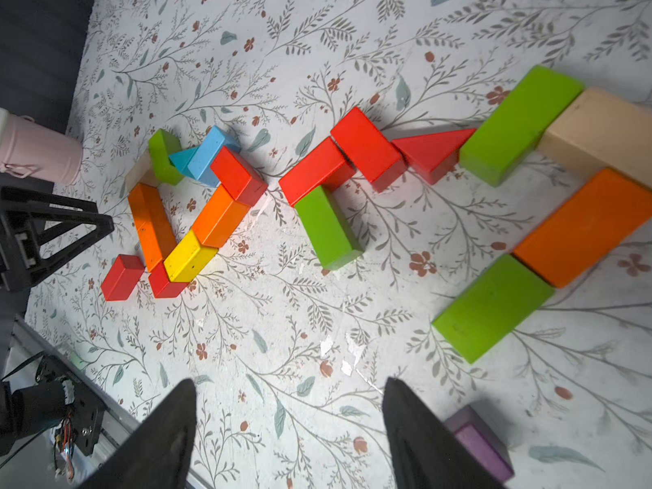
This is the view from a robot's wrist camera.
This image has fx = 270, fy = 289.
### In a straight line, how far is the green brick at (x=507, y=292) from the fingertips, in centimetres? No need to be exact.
around 14 cm

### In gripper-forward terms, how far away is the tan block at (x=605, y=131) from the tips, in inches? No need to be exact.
around 4 in

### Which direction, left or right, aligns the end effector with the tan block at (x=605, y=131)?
right

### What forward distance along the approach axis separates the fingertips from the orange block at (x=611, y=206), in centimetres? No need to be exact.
around 7 cm

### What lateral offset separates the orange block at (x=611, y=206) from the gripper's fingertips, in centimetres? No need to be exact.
right 17 cm

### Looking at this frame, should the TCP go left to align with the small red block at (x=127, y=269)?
yes

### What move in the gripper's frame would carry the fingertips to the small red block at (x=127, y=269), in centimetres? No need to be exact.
left 22 cm, down 11 cm and forward 25 cm

